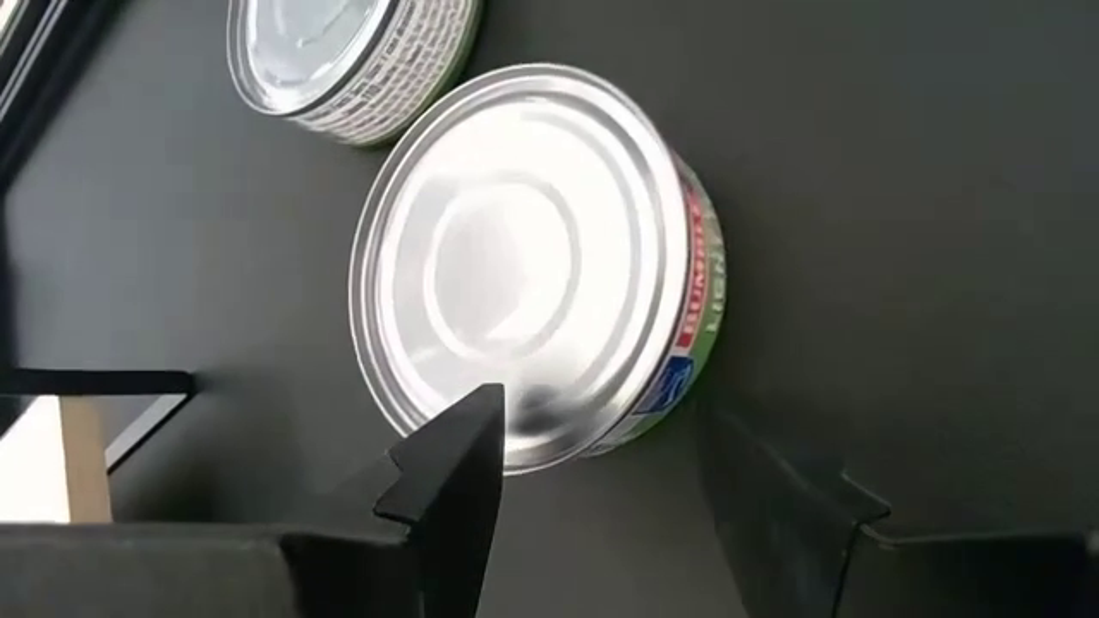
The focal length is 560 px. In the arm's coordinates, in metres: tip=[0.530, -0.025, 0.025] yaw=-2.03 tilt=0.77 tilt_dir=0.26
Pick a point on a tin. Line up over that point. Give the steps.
Tin: at (536, 284)
Where the gripper would land: (605, 411)
Error right in the picture ≈ -0.009 m
Error up in the picture ≈ 0.025 m
Picture right, in the arm's axes = (cos(yaw), sin(yaw)) = (cos(-2.03), sin(-2.03)) = (-0.443, -0.896)
Picture up, in the arm's axes = (-sin(yaw), cos(yaw)) = (0.896, -0.443)
Move = error right × picture right + error up × picture up = -0.009 × (-0.443, -0.896) + 0.025 × (0.896, -0.443) = (0.026, -0.003) m
Target = tip + move = (0.530, -0.025) + (0.026, -0.003) = (0.556, -0.028) m
Distance to move = √(0.026² + (-0.003)²) = 0.026 m
Lined up to begin with (within 0.02 m)? 0.026 ≥ 0.02, so no
